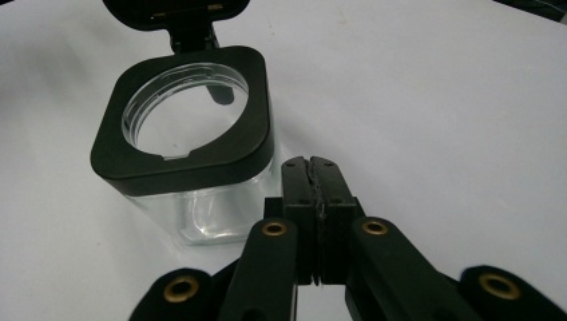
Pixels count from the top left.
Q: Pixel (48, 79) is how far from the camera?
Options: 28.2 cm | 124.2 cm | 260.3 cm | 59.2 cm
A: 28.2 cm
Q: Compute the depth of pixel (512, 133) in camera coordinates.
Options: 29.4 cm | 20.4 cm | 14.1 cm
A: 20.4 cm
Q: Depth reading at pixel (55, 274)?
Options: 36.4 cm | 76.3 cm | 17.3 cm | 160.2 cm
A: 17.3 cm
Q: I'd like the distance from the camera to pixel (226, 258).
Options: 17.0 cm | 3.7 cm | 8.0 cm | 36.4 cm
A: 17.0 cm
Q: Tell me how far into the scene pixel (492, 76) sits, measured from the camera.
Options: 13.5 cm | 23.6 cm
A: 23.6 cm
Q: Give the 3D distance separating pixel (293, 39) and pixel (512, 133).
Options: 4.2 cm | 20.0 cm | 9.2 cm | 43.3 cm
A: 20.0 cm
